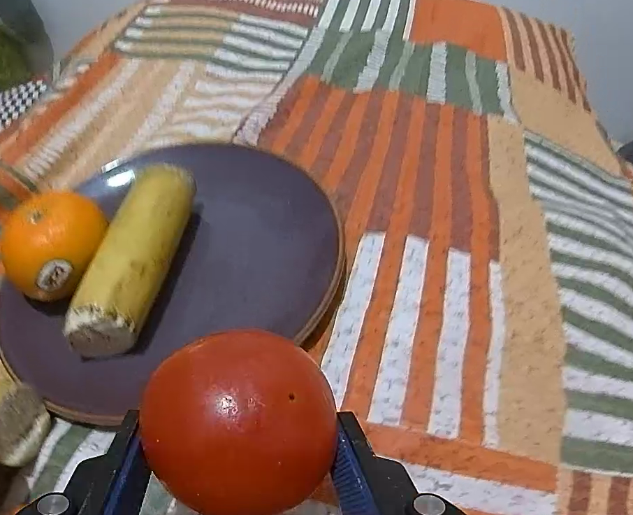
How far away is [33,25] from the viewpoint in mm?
1116

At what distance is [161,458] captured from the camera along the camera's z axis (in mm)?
86

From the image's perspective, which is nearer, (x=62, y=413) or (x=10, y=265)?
(x=62, y=413)

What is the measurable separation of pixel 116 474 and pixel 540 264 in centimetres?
23.1

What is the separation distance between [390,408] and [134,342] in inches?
4.48

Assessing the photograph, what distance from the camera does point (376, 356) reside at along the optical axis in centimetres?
17.7

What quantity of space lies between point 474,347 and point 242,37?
38.0 cm

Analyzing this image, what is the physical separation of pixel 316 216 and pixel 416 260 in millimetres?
57

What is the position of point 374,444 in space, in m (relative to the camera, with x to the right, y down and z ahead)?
(0.023, 0.068, 0.150)

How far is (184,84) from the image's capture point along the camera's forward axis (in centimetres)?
37.3

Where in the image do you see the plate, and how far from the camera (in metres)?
(270, 245), 0.221 metres

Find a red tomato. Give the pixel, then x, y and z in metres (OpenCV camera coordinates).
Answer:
(239,423), at (-0.015, 0.034, 0.084)

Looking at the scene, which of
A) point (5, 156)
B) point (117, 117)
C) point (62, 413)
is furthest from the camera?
point (117, 117)

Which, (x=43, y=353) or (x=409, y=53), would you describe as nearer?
(x=43, y=353)

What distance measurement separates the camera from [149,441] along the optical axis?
89 millimetres

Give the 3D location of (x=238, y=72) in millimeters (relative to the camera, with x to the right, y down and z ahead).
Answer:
(-68, -181, 388)

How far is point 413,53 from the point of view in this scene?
40.2 centimetres

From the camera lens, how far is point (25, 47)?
1.205 m

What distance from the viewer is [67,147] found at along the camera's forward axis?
0.312 m
